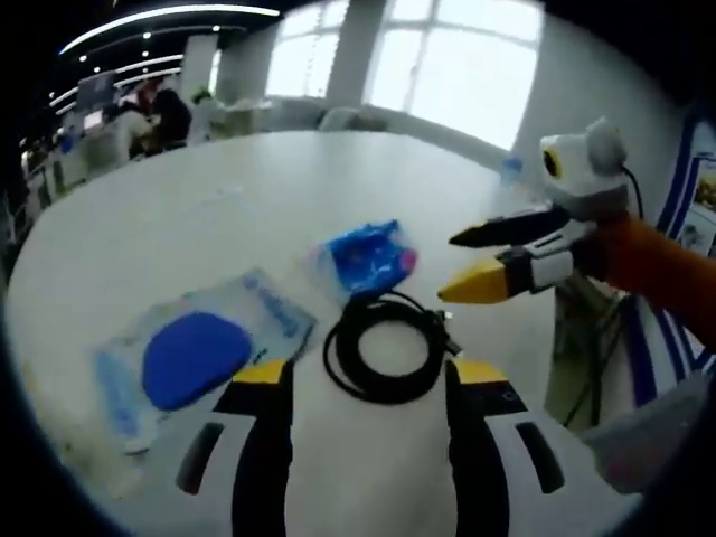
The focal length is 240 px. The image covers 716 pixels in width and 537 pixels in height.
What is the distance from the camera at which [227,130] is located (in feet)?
7.94

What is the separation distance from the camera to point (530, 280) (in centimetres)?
13.9

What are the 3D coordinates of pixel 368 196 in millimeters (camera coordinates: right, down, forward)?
(2, -139, 482)

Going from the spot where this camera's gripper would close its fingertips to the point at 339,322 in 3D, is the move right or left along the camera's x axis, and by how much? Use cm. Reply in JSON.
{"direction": "left", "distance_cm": 2.4}

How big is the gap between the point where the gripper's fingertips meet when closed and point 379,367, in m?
0.08

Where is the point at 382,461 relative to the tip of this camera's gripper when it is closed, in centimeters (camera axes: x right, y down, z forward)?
(1.3, 9.2, 0.2)

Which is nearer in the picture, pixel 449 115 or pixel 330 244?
pixel 330 244

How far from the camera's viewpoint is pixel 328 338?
20.4 cm

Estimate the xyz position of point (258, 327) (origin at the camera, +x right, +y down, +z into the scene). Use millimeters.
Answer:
(-97, 57, 191)

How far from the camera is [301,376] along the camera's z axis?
6.73 inches

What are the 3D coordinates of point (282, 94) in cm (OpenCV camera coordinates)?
(-139.4, -276.5, 299.7)

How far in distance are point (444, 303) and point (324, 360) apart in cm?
15.9

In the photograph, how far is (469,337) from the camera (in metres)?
0.24

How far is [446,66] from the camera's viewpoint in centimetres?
163.1

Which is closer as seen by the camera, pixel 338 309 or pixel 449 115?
pixel 338 309

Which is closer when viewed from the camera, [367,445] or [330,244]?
[367,445]

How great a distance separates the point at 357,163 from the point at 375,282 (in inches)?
20.61

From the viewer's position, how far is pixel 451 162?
112.2 centimetres

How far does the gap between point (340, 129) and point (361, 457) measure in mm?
1537

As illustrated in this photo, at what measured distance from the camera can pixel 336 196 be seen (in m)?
0.45

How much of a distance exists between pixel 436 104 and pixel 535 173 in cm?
115.5

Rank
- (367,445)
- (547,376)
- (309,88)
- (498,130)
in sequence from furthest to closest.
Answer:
(309,88)
(498,130)
(547,376)
(367,445)

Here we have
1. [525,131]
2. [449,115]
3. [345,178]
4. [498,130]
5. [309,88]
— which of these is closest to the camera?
[345,178]

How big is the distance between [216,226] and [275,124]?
7.297 feet

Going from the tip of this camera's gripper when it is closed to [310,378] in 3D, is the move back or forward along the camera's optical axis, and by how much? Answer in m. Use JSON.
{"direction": "forward", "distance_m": 0.047}

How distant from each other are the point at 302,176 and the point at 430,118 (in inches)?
83.06

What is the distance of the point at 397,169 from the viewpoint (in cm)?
72.1
